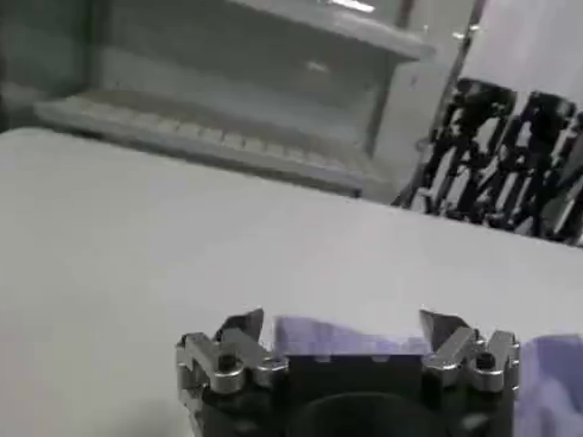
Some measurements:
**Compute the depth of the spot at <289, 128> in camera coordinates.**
Maybe 137.0 centimeters.

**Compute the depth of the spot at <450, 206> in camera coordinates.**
Maybe 122.7 centimeters.

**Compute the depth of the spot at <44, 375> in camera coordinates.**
Maybe 24.2 centimeters.

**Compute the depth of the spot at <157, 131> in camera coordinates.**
Maybe 99.6 centimeters.

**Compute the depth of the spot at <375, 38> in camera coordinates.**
Maybe 93.5 centimeters.

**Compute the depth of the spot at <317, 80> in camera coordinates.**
Maybe 131.2 centimeters.

